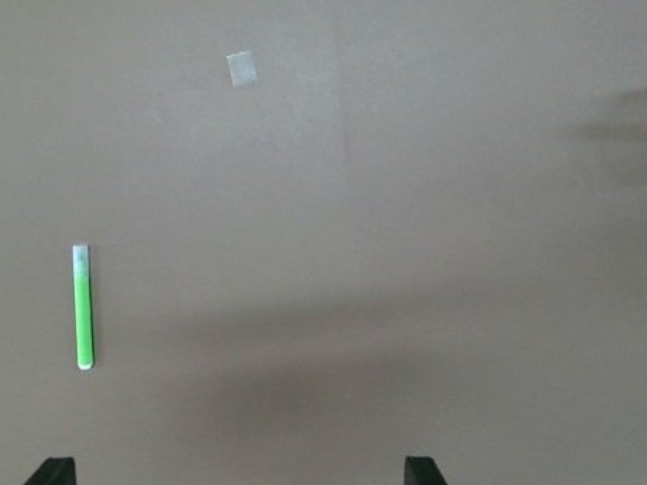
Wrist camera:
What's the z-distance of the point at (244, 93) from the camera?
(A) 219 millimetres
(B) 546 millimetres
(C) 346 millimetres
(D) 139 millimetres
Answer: (B) 546 millimetres
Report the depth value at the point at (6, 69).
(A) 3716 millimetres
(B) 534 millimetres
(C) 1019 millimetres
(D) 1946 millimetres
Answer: (B) 534 millimetres
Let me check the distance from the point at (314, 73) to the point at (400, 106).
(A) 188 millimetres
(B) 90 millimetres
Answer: (B) 90 millimetres
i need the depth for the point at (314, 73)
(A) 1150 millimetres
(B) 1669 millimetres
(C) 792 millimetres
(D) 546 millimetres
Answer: (D) 546 millimetres
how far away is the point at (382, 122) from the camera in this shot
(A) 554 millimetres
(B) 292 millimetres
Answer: (A) 554 millimetres
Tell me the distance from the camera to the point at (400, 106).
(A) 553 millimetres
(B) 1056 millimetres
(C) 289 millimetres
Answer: (A) 553 millimetres
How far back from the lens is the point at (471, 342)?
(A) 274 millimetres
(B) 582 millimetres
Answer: (B) 582 millimetres
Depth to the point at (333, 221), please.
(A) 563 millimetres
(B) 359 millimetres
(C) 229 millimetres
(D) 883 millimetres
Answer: (A) 563 millimetres
